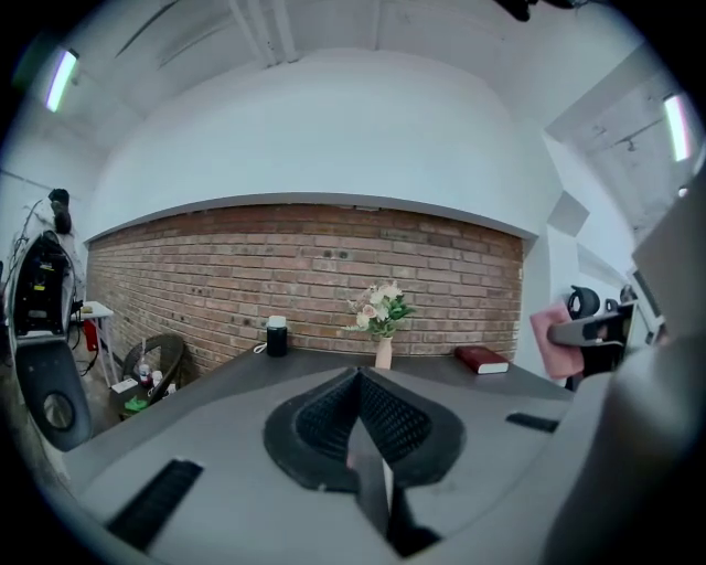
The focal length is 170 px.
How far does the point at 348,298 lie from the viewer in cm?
73.7

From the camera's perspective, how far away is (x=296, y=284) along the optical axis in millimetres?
736

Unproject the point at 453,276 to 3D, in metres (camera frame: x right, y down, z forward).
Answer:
(0.481, -0.036, 0.746)

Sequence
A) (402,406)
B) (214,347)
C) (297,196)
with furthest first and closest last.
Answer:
(214,347) → (297,196) → (402,406)

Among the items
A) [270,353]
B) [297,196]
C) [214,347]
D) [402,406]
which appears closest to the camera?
[402,406]

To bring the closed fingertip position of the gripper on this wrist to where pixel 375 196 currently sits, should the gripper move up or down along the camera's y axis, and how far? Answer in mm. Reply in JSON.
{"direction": "up", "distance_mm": 402}

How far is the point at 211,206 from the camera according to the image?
0.674 m

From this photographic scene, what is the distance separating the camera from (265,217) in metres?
0.741

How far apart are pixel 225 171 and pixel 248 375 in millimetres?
910

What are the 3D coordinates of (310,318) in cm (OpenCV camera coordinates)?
(-20.7, 15.8, 73.2)

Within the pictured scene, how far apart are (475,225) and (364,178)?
0.640 metres

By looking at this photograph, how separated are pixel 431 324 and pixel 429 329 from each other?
0.024 metres

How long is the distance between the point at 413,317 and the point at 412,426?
729mm

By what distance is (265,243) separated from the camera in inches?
29.08

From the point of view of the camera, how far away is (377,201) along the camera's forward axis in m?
0.648

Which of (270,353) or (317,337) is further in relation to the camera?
(317,337)

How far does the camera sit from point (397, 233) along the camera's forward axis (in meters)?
0.747

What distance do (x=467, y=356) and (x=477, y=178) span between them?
839 millimetres

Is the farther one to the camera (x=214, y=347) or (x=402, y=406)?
(x=214, y=347)

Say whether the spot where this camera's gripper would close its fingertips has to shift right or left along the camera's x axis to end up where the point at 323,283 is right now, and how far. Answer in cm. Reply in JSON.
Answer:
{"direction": "left", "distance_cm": 15.3}

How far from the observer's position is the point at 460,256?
2.458ft

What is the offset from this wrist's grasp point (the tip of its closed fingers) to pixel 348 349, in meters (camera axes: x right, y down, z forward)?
(-0.044, 0.247, 0.619)

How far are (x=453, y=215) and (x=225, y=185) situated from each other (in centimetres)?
108.2

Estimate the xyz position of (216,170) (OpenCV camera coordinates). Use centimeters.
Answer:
(-70.7, -57.7, 59.5)

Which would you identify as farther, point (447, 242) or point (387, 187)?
point (447, 242)

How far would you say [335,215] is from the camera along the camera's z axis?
74.5 cm

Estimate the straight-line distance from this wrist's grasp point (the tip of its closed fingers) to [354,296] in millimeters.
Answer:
628
